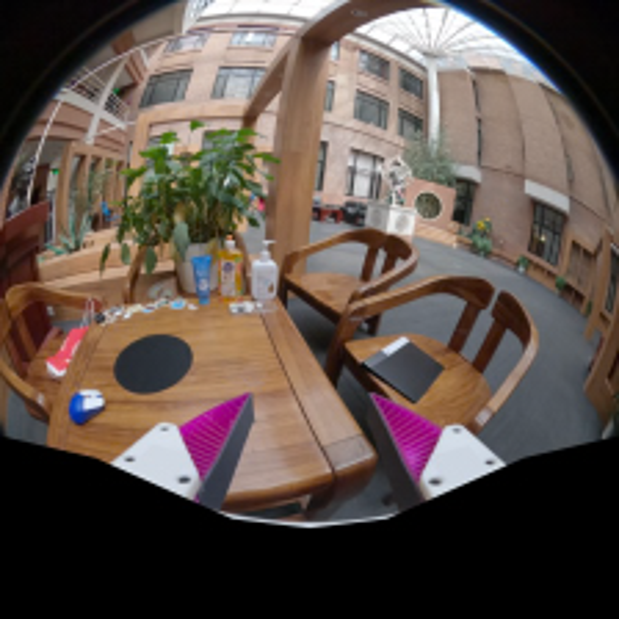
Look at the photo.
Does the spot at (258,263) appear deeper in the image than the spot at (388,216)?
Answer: No
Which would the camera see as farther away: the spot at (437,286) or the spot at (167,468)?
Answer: The spot at (437,286)
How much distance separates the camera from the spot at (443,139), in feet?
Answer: 20.6 ft
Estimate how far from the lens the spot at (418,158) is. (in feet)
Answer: 22.9 ft
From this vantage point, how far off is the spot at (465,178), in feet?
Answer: 20.6 ft
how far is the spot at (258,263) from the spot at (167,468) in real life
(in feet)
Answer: 2.4 ft
